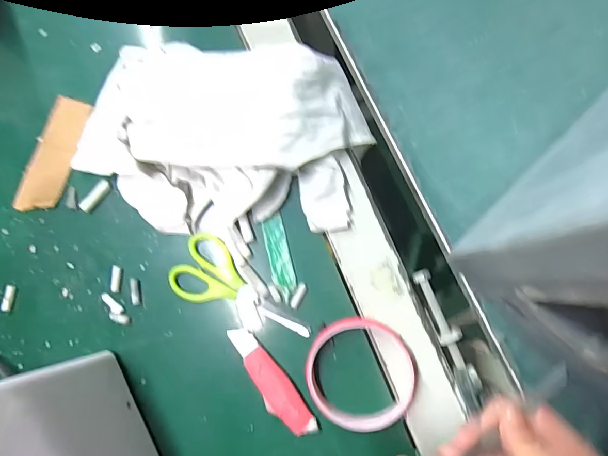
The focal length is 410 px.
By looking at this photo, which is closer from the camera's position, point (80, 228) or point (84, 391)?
point (84, 391)

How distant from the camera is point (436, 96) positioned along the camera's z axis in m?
0.385

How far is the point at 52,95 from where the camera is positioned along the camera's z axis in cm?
40.8

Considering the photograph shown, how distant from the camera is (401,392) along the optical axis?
1.080 ft

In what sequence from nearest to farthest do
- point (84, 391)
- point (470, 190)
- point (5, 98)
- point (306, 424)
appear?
point (84, 391)
point (306, 424)
point (470, 190)
point (5, 98)

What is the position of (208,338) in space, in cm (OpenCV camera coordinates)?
(-8.4, 9.7, 36.3)

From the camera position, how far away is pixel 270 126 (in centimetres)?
32.8

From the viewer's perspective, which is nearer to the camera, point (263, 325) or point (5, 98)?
point (263, 325)

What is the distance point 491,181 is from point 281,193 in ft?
0.614

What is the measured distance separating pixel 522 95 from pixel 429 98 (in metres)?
0.084

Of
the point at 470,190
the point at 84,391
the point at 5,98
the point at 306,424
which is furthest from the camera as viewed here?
the point at 5,98

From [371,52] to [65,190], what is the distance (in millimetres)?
320

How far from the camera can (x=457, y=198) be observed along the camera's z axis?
0.369 metres

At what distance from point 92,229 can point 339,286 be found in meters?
0.237

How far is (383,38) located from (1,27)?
396 mm

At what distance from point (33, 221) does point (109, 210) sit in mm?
78

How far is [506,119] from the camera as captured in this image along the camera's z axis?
37.6 centimetres

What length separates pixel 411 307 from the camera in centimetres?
34.4

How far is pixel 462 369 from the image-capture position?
34.5 centimetres

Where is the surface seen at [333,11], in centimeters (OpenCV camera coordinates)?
(2.9, -21.3, 40.5)

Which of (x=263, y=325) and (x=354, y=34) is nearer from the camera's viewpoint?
(x=263, y=325)

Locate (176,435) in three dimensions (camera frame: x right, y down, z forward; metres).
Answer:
(-0.108, 0.176, 0.351)

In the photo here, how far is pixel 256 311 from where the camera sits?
0.361 metres
